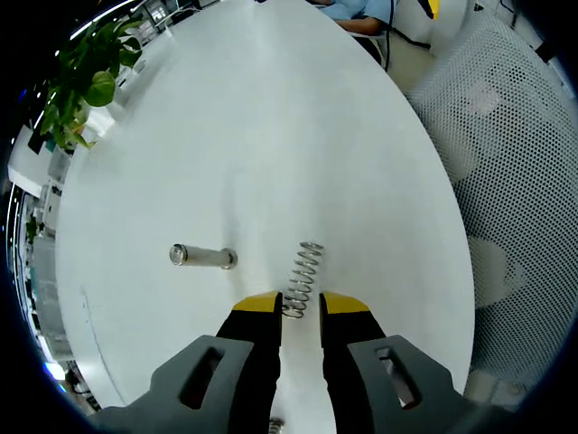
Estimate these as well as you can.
- From where this photo was taken, how far away is the metal pin at (202, 257), in cm? A rough figure will do.
- 10 cm.
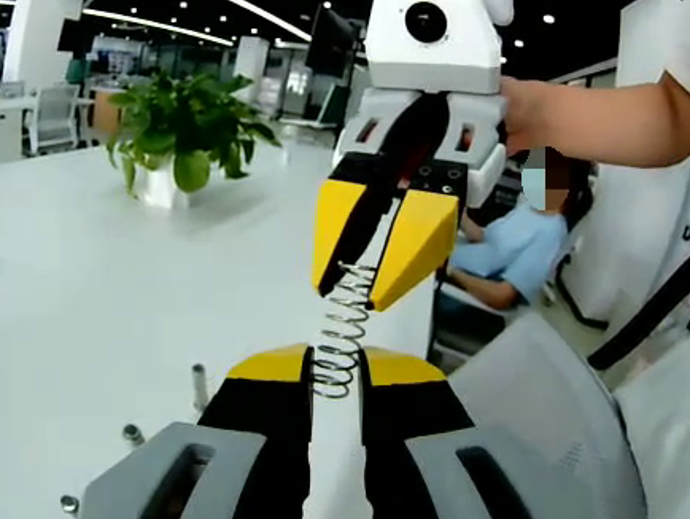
- From where this photo was taken, how far away is the metal pins at (199, 386), in cm? A rough figure will do.
- 26 cm.
